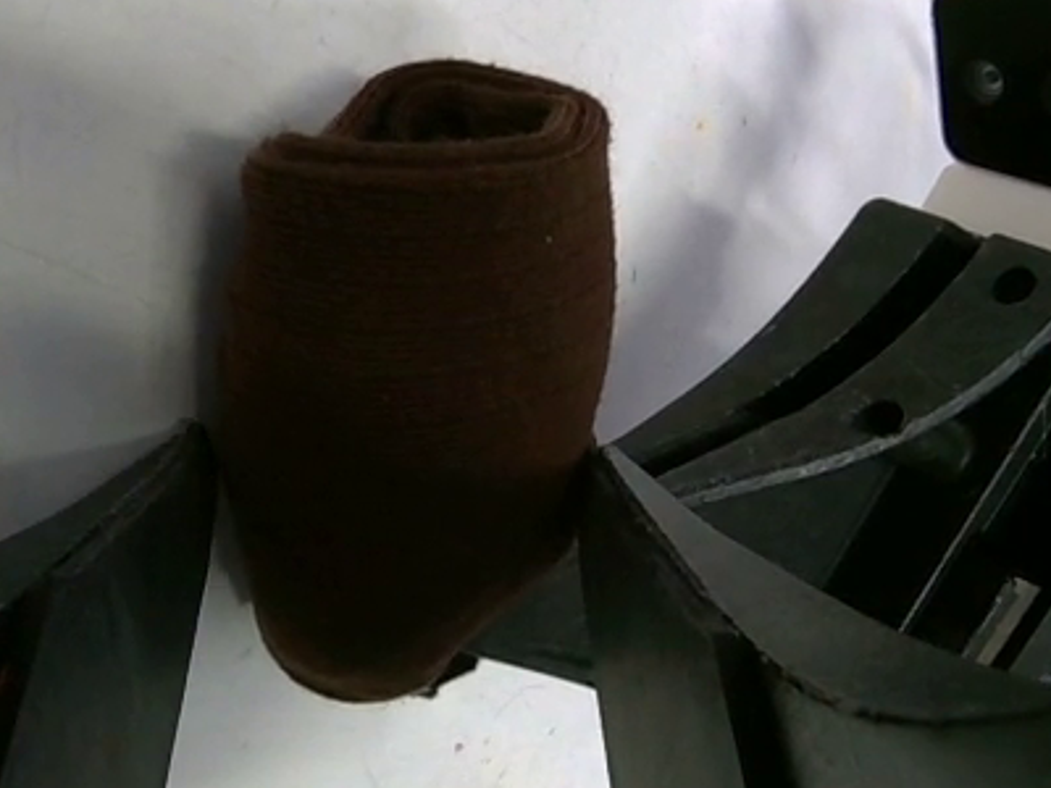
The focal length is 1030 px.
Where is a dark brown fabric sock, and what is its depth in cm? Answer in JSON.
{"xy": [419, 332], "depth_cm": 12.8}
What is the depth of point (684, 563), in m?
0.096
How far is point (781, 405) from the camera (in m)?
0.186
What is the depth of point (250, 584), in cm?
15.5
